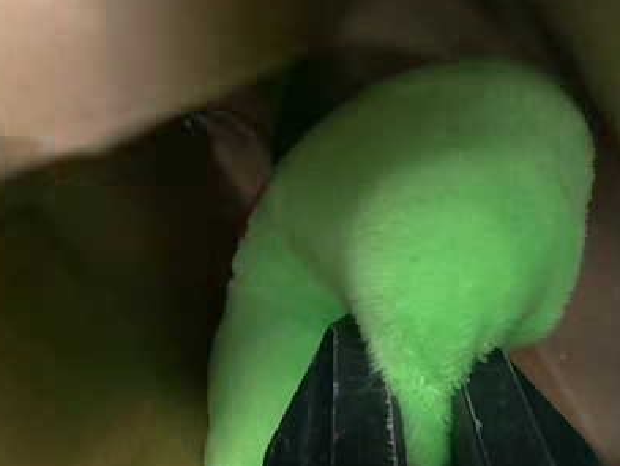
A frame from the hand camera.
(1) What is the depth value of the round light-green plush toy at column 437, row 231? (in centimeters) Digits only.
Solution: 7.4
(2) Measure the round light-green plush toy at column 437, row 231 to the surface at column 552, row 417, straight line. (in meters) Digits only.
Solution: 0.026
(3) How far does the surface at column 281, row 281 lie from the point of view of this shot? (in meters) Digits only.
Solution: 0.112
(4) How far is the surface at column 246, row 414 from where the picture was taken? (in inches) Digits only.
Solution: 4.3
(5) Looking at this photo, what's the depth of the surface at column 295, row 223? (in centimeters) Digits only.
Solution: 10.3
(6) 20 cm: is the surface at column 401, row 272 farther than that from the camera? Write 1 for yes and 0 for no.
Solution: 0
